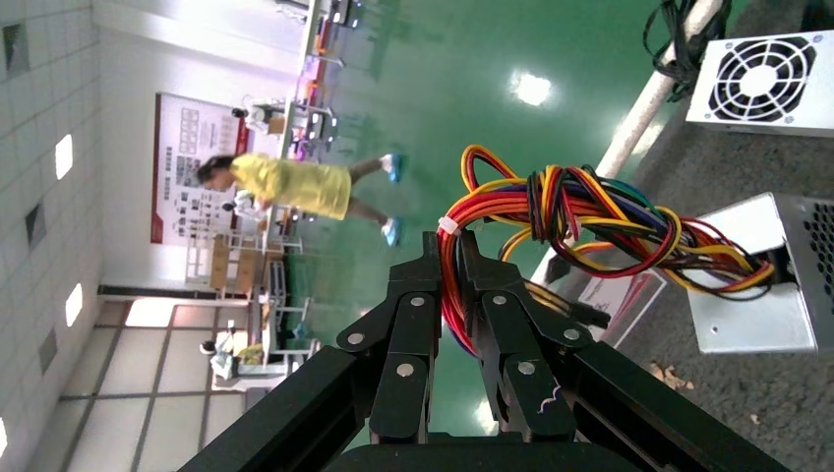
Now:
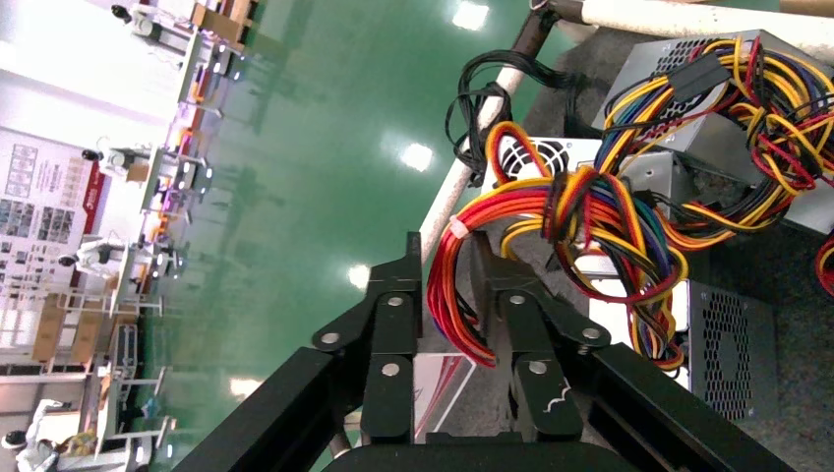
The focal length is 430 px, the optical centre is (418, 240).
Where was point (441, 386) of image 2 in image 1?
[626, 303]
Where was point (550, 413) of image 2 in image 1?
on the gripper
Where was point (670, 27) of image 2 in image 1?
out of view
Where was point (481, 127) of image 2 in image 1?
[689, 34]
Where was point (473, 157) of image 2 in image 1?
[680, 67]
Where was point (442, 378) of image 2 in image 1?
[628, 295]
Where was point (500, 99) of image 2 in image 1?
[714, 0]
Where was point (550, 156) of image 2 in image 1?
[786, 55]
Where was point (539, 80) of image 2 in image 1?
out of view
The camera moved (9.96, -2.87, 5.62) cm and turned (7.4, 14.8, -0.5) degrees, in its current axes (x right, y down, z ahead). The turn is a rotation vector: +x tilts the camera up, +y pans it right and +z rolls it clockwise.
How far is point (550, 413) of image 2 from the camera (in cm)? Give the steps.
In image 1: it moves with the camera, so can't triangulate
Depth by eye ≈ 8.2 cm
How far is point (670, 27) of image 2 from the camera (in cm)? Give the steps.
In image 1: out of view, so can't triangulate
Depth by eye ≈ 37.6 cm
